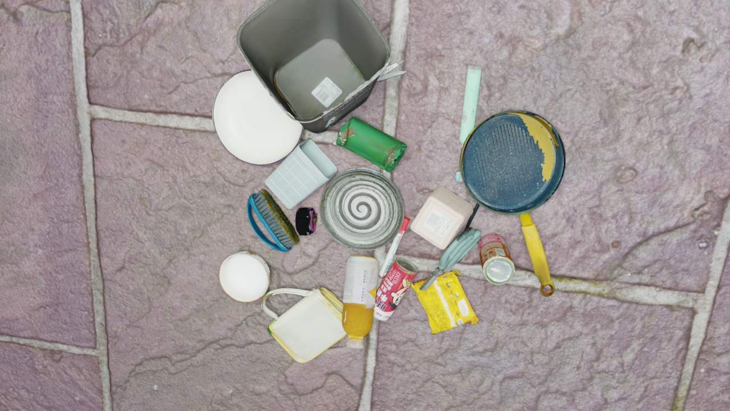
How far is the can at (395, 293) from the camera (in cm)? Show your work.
Opposite edges: (409, 261), (375, 318)
Real span across the view ~ 14.2 cm
Apparent span = sqrt((409 - 375)**2 + (318 - 261)**2) = 66 px
Focal length ~ 520 px
Distance = focal length * real span / apparent span = 520 * 14.2 / 66 = 111.9 cm
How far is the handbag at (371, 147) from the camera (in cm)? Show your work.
Opposite edges: (340, 127), (400, 159)
Real span across the view ~ 13.1 cm
Apparent span = sqrt((400 - 340)**2 + (159 - 127)**2) = 68 px
Distance = focal length * real span / apparent span = 520 * 13.1 / 68 = 100.2 cm
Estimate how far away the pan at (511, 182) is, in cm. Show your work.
Opposite edges: (553, 126), (540, 293)
Real span across the view ~ 31.7 cm
Apparent span = sqrt((553 - 540)**2 + (293 - 126)**2) = 168 px
Distance = focal length * real span / apparent span = 520 * 31.7 / 168 = 98.1 cm
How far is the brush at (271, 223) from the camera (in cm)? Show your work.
Opposite edges: (250, 195), (289, 250)
Real span across the view ~ 14.4 cm
Apparent span = sqrt((289 - 250)**2 + (250 - 195)**2) = 67 px
Distance = focal length * real span / apparent span = 520 * 14.4 / 67 = 111.8 cm
